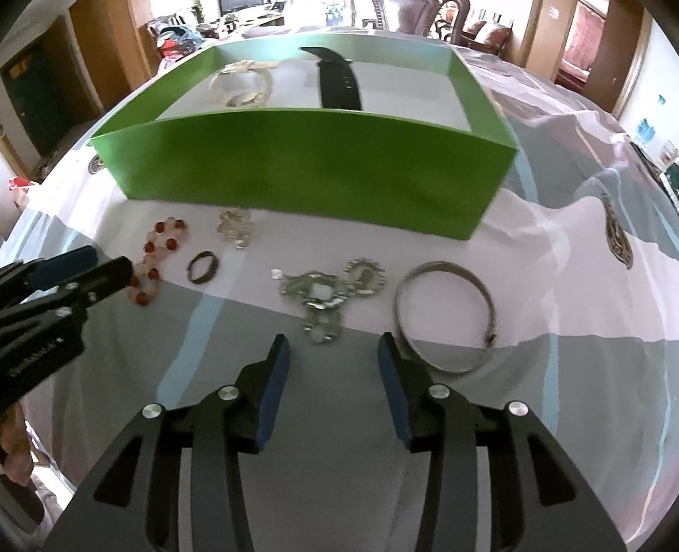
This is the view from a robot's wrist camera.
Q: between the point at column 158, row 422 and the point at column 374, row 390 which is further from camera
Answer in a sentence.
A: That's the point at column 374, row 390.
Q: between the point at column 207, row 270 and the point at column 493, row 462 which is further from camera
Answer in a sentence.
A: That's the point at column 207, row 270.
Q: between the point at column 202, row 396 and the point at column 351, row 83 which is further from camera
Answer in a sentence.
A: That's the point at column 351, row 83.
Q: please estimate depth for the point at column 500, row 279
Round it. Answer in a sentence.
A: The camera is 15 cm from the point at column 500, row 279.
